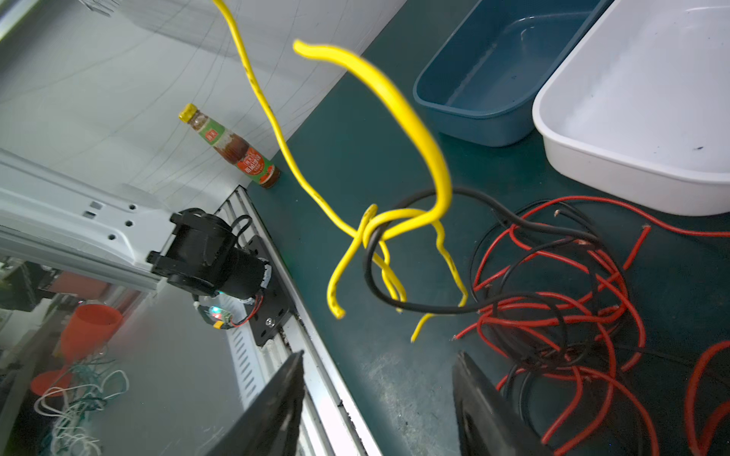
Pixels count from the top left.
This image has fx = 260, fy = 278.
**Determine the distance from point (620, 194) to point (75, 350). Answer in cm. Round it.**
About 100 cm.

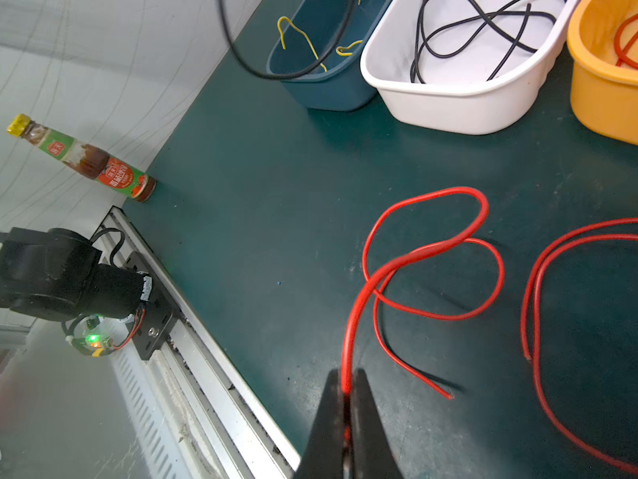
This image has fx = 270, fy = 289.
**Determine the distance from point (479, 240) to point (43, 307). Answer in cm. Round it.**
About 43 cm.

